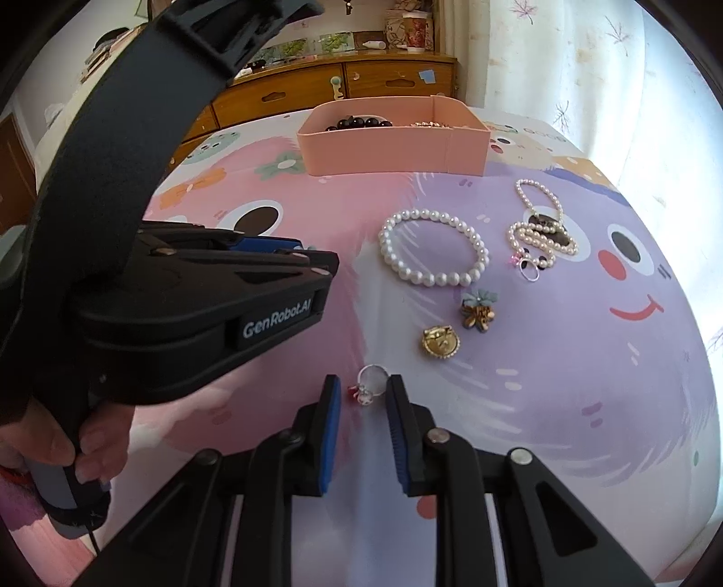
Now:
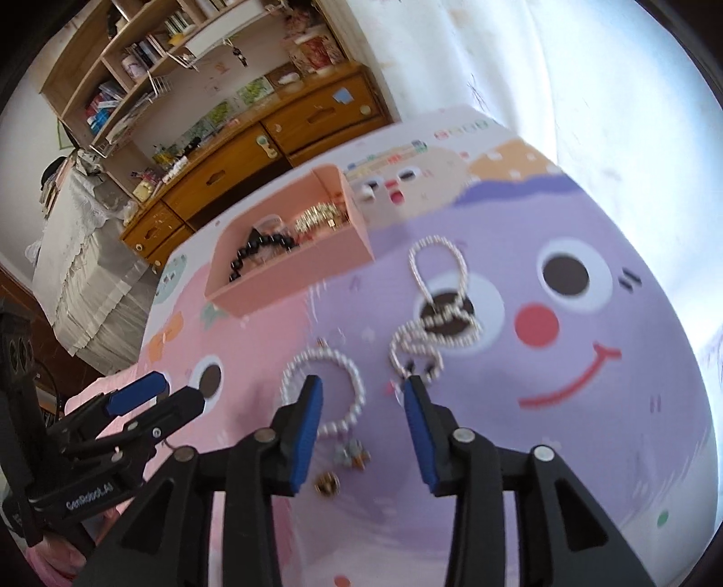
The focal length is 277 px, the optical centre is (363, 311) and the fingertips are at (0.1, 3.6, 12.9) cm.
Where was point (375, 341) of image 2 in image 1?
[491, 225]
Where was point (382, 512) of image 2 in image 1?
[505, 386]
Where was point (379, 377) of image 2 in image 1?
[499, 249]
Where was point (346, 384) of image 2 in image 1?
[465, 245]
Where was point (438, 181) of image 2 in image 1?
[530, 154]
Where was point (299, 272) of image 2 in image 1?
[413, 152]
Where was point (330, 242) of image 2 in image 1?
[464, 133]
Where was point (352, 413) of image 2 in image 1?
[476, 269]
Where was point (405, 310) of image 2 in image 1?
[516, 215]
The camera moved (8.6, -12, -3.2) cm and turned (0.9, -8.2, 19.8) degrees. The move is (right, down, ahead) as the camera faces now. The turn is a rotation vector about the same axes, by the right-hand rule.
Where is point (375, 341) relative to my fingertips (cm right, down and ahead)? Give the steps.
In image 1: (491, 225)
Lens distortion: too large to triangulate
Depth ≈ 20.8 cm
Right of the camera = (x - centre x) × depth / focal length = (375 - 363) × 20.8 / 277 = 0.9 cm
Down from the camera = (y - centre y) × depth / focal length = (341 - 311) × 20.8 / 277 = 2.3 cm
Offset = (right, down, depth) - fingertips = (0.9, 2.3, 20.8) - (0.1, 3.6, 12.9) = (0.8, -1.3, 7.9) cm
Would the fingertips close on that exact spot? no
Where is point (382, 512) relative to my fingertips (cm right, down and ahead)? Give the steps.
In image 1: (505, 386)
Lens distortion: too large to triangulate
Depth ≈ 14.3 cm
Right of the camera ≈ 1.3 cm
Down from the camera ≈ 13.0 cm
Offset = (right, down, depth) - fingertips = (1.3, 13.0, 14.3) - (0.1, 3.6, 12.9) = (1.2, 9.4, 1.4) cm
Would the fingertips close on that exact spot? no
